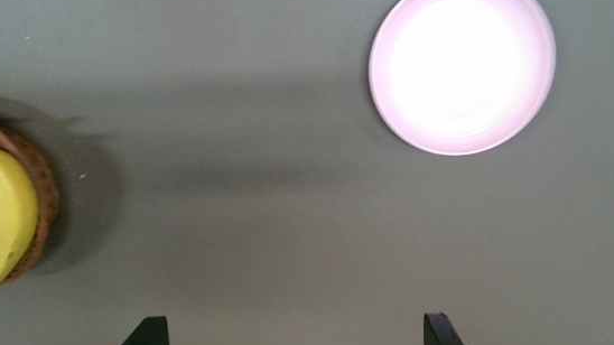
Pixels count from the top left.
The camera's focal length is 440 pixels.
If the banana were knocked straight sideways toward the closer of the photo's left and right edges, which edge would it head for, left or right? Left.
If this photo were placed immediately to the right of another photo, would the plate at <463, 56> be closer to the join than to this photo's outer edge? No.
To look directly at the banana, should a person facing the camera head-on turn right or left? Right.
